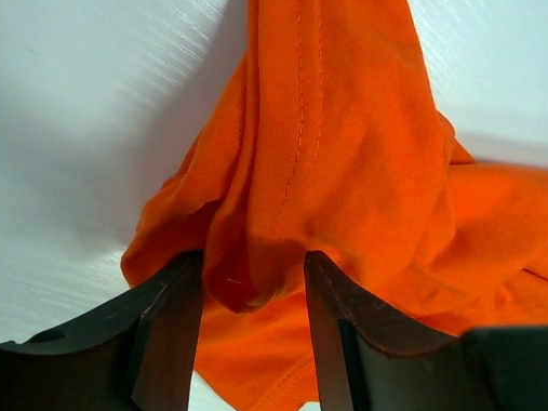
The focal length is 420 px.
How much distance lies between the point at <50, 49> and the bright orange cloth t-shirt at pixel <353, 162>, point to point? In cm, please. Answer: I get 9.4 cm.
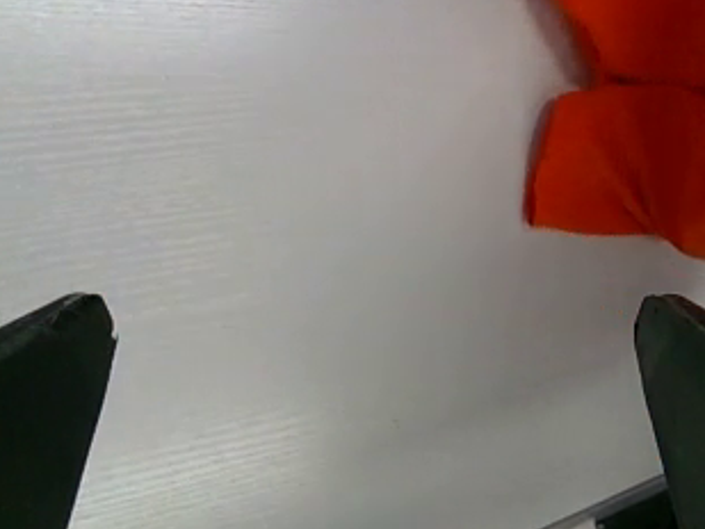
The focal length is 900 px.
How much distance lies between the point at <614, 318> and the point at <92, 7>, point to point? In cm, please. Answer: I get 37.6 cm.
